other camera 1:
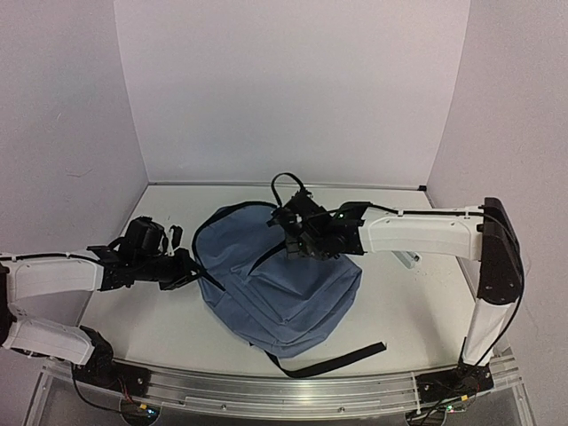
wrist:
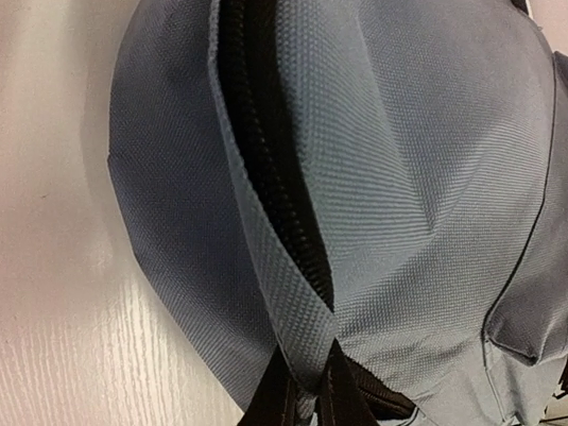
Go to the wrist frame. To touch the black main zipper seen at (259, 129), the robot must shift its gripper 1.0 cm left, 6.5 cm up and 0.1 cm back.
